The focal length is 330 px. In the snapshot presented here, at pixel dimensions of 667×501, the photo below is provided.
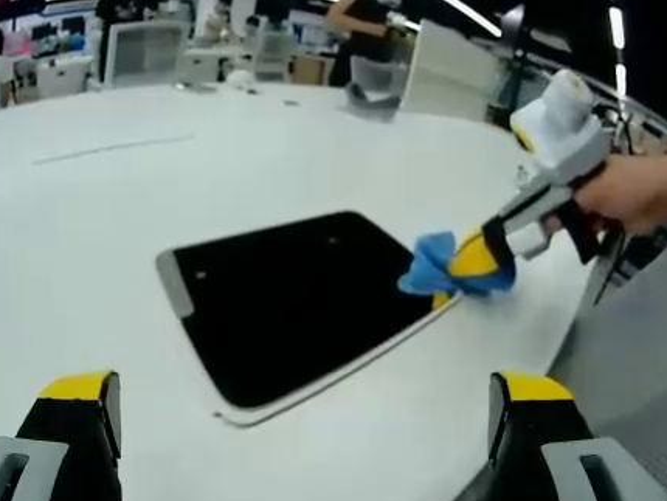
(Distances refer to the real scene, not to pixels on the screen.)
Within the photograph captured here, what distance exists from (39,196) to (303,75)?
12.792 feet

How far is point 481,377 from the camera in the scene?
22.5 centimetres

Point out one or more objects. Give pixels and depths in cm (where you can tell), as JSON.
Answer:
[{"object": "cleaning cloth", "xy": [433, 272], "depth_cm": 29.2}, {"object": "table", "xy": [14, 239], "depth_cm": 21.2}, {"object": "mirror", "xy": [286, 301]}]

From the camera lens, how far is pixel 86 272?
217 mm

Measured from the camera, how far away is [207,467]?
0.446 ft

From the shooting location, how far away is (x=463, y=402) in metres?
0.204

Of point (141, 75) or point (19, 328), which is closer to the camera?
point (19, 328)

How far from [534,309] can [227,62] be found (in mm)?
3027

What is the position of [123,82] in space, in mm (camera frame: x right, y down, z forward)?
(-1080, -872, 1302)

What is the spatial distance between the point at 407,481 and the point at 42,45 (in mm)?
6666

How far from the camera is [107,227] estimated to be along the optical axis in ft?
0.879

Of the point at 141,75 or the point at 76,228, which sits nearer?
the point at 76,228

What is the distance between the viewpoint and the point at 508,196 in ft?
1.954

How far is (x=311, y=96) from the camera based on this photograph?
1013 mm

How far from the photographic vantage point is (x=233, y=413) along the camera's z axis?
0.537ft

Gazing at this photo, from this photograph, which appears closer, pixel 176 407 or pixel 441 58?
pixel 176 407

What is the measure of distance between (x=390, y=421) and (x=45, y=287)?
275mm

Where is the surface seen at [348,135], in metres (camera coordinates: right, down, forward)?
(0.035, -0.246, 0.684)
